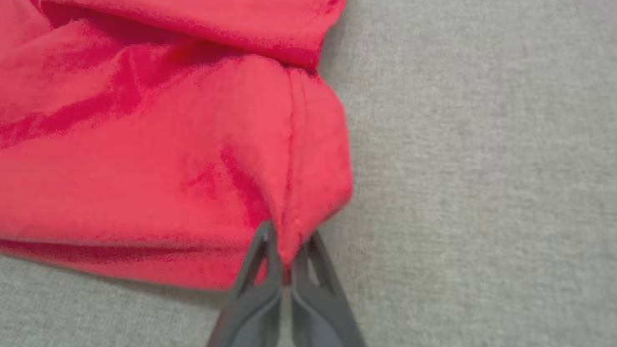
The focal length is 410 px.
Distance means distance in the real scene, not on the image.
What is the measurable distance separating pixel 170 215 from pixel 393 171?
0.09 meters

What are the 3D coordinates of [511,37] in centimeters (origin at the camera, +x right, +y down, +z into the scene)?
(9.6, -6.4, 20.1)

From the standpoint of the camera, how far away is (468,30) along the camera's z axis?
0.683ft

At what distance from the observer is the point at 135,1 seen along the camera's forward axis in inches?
7.72

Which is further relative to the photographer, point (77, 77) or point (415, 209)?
point (77, 77)

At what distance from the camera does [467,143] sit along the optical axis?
161 mm

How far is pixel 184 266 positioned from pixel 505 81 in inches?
6.02

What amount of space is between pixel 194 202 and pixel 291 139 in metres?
0.04

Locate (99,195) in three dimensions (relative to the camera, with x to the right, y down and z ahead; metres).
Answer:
(-0.084, 0.009, 0.158)

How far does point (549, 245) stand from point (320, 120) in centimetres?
8.7

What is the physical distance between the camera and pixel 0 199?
15.7cm

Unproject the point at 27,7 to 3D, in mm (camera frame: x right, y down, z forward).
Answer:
(-174, -103, 249)

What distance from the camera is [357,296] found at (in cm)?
12.8

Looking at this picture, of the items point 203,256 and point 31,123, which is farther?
point 31,123

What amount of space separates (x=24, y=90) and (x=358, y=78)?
0.16 meters

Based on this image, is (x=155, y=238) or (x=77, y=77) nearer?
(x=155, y=238)

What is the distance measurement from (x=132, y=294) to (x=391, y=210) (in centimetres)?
9.7

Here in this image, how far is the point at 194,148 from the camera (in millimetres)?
166

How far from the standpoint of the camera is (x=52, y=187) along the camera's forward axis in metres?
0.16

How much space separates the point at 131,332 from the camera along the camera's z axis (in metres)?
0.13

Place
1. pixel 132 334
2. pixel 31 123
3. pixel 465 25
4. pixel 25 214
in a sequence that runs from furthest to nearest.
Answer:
pixel 465 25
pixel 31 123
pixel 25 214
pixel 132 334

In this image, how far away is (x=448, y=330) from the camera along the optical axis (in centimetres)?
11.9

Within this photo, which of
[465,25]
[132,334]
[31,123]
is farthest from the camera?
[465,25]
